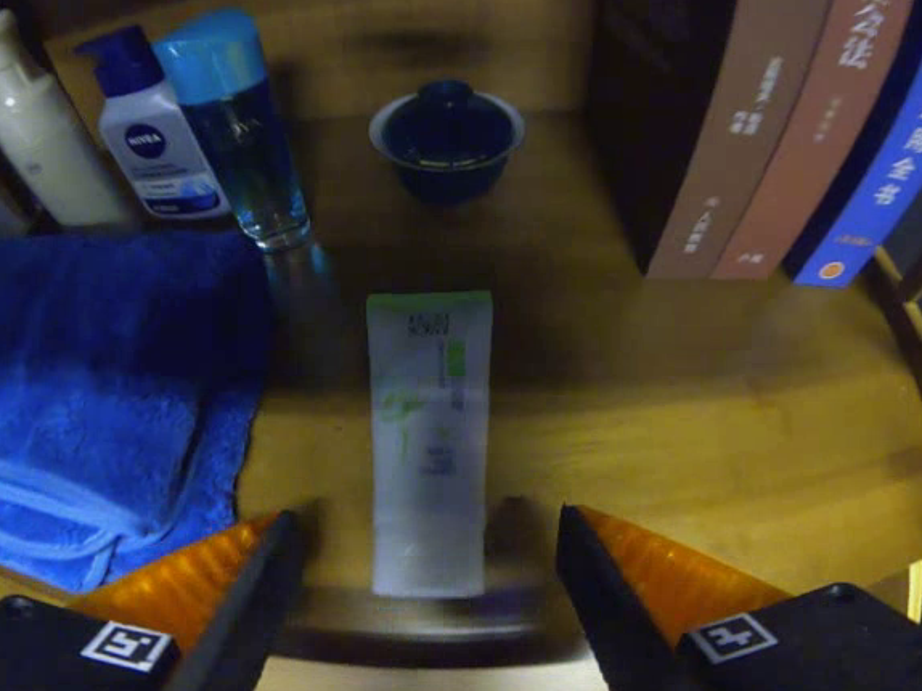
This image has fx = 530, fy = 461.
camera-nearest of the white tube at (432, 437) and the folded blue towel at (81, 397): folded blue towel
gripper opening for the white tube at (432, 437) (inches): 1.8
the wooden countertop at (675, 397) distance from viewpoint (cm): 20.5
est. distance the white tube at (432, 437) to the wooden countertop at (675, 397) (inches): 4.1
